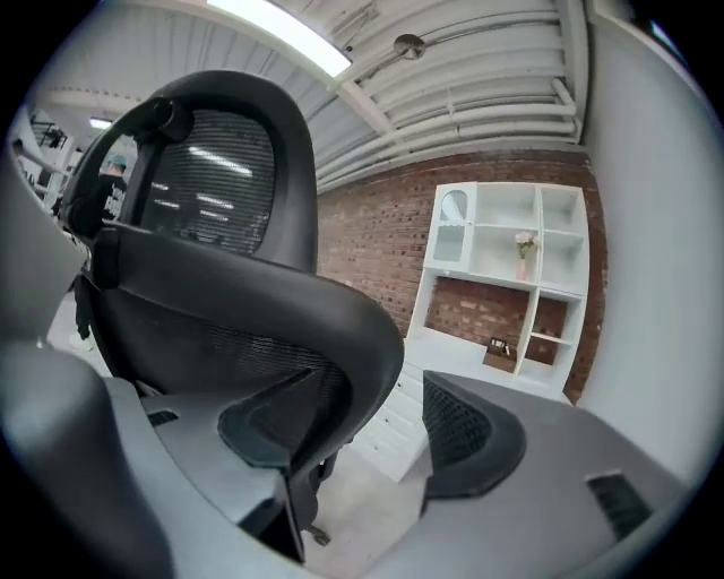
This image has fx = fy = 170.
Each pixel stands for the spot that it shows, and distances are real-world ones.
The vector from the spot at pixel <454, 256> to the spot at pixel <345, 202> has a length of 185cm.
Between the spot at pixel <398, 225> and the spot at pixel <454, 256>, the greater distance from the camera belongs to the spot at pixel <398, 225>.
The 3D distance between the spot at pixel <459, 248> and the spot at pixel <343, 156> comes to 180cm.
Looking through the camera, the spot at pixel <482, 295> is about 111cm away.
The picture puts the spot at pixel <345, 202> at a depth of 231cm.
The spot at pixel <343, 156> lies at roughly 179cm from the camera.
The actual distance between the spot at pixel <362, 172> and the spot at pixel <482, 295> is close to 203cm.
